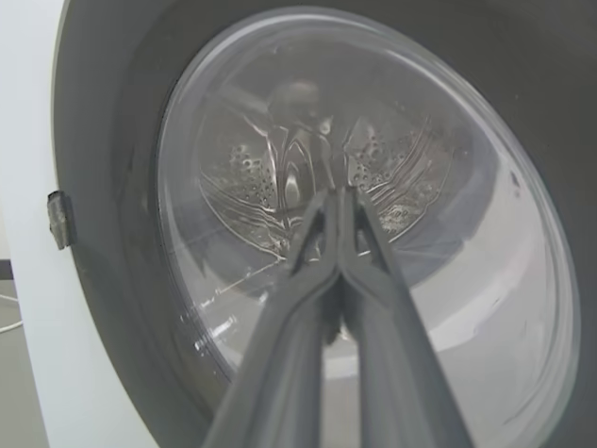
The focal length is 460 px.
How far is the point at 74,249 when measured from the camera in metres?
0.41

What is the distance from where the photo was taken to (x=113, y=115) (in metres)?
0.31

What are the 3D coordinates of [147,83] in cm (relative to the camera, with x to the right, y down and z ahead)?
(-9.2, -8.6, 29.0)

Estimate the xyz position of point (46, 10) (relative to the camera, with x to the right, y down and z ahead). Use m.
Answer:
(-0.191, -0.162, 0.358)

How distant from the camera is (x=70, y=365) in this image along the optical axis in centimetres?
51.0

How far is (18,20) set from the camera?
0.36 meters

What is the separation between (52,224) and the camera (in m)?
0.41

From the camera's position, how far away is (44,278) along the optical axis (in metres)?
0.46

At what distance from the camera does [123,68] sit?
0.29 m

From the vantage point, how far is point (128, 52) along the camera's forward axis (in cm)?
28.0

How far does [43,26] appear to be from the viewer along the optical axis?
36.3 centimetres
